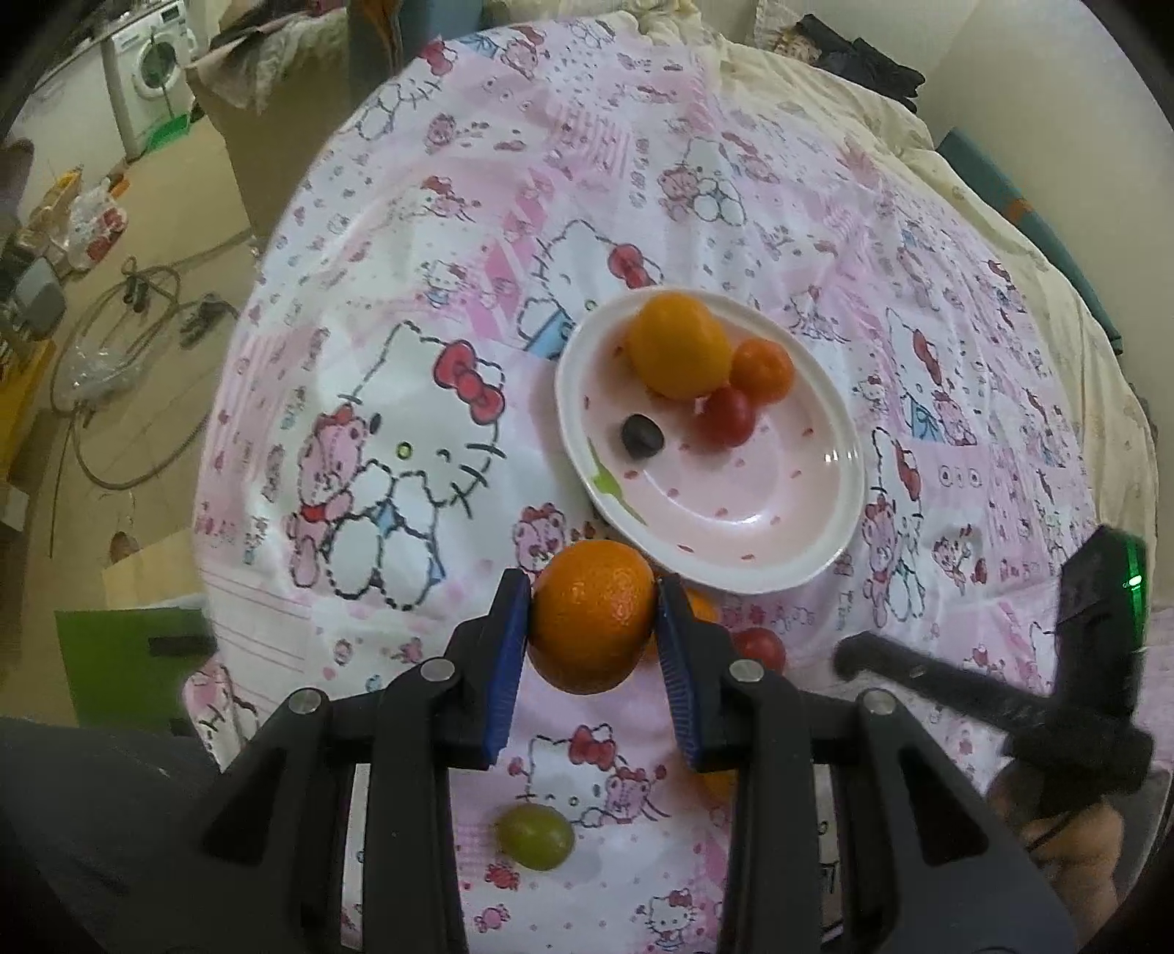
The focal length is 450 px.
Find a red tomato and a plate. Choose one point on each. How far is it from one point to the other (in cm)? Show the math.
Red tomato: pixel (727, 419), depth ≈ 24.8 cm
Plate: pixel (752, 518), depth ≈ 24.9 cm
Gap in the image plane ≈ 5.9 cm
Depth gap = 24.9 - 24.8 = 0.1 cm
Straight-line distance = √(gap in the image plane² + depth gap²) = √(5.9² + 0.1²) = 5.9 cm
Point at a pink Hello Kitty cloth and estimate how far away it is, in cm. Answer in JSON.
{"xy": [532, 173], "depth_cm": 29.0}
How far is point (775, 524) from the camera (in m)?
0.249
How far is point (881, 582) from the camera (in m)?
0.243
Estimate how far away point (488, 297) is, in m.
0.240
